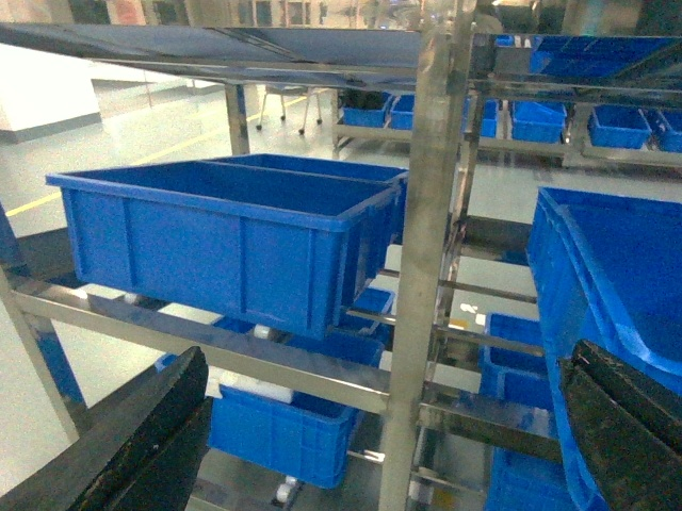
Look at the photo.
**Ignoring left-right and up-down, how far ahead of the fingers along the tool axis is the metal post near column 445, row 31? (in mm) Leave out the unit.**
278

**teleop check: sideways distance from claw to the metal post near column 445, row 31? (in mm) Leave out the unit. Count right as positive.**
+60

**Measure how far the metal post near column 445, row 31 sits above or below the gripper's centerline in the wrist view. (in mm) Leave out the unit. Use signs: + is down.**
-59

